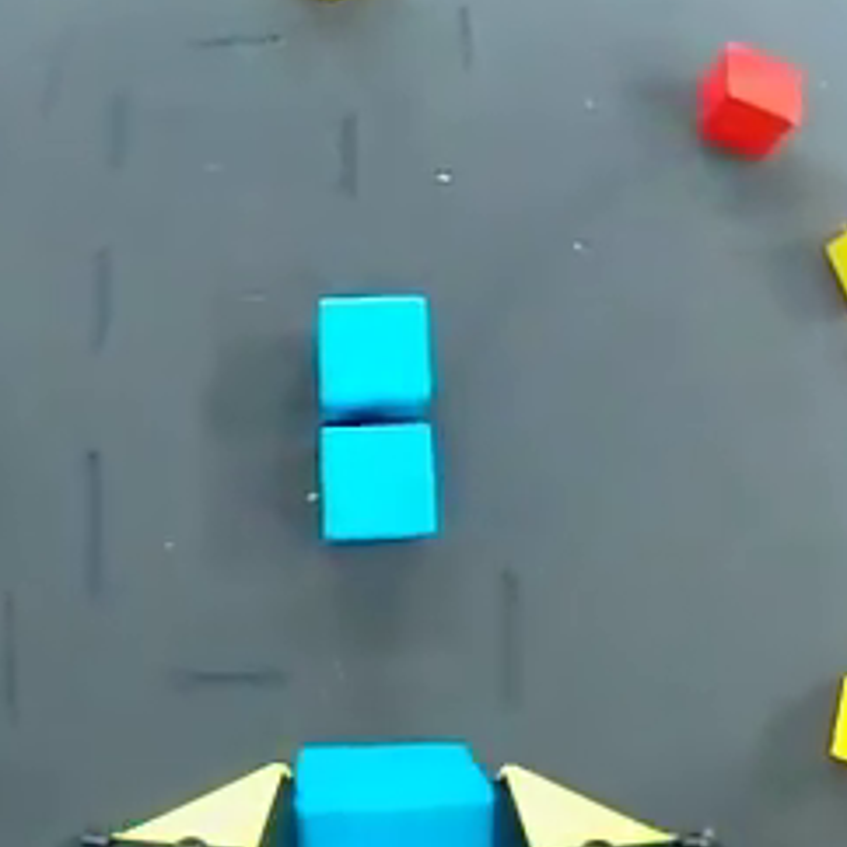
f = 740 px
Operator: what is distance of the red cube located at (754, 96) to the camera
I need it in centimetres. Reply in plain English.
Robot: Estimated at 21.6 cm.
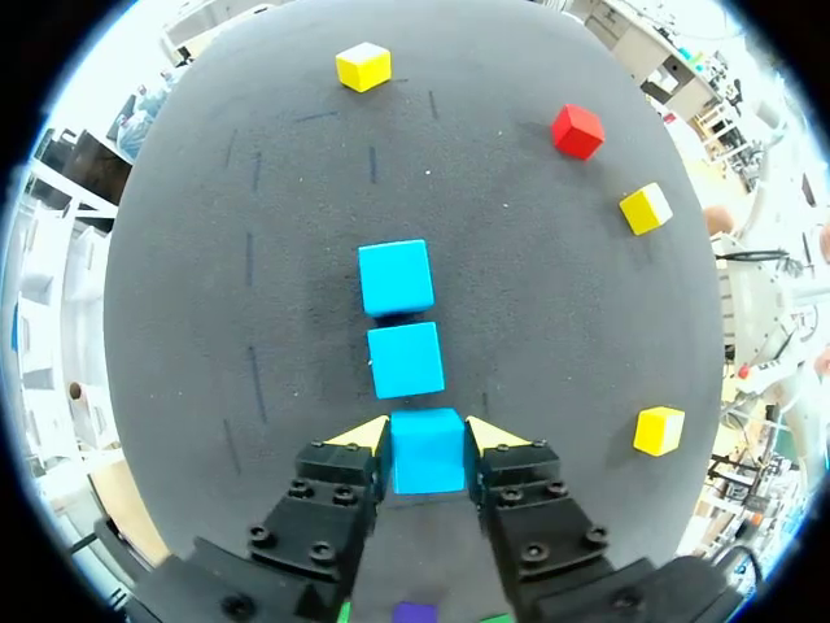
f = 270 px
Operator: what is distance of the blue cube located at (396, 279) to the camera
I need it in centimetres. Reply in plain English.
Robot: Estimated at 11.7 cm.
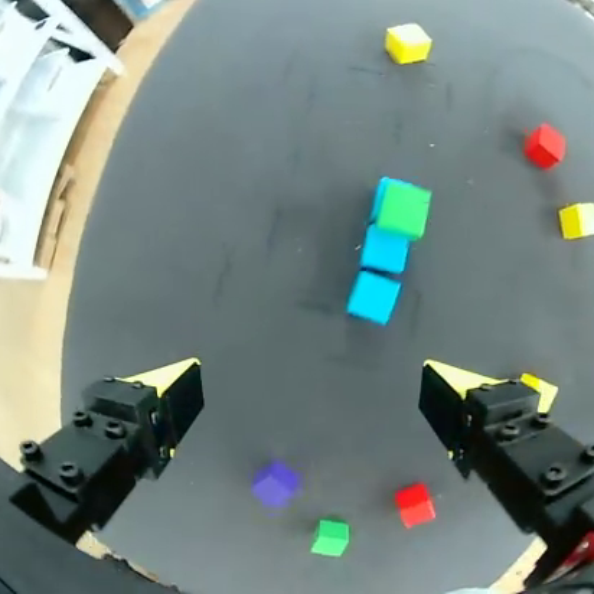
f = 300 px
Operator: what is distance of the blue cube located at (375, 294) to the camera
I need it in centimetres. Reply in plain English.
Robot: Estimated at 21.2 cm.
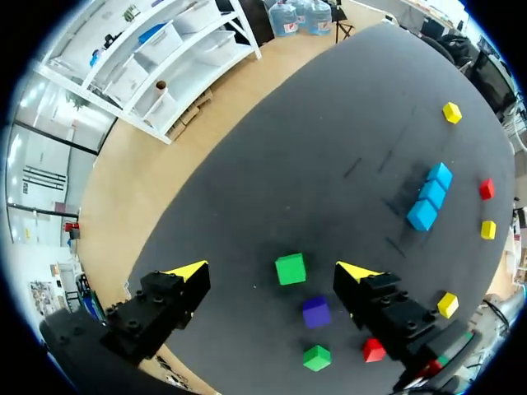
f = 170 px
Operator: what is distance of the gripped green cube located at (290, 267) to the camera
I need it in centimetres. Reply in plain English.
Robot: Estimated at 19.1 cm.
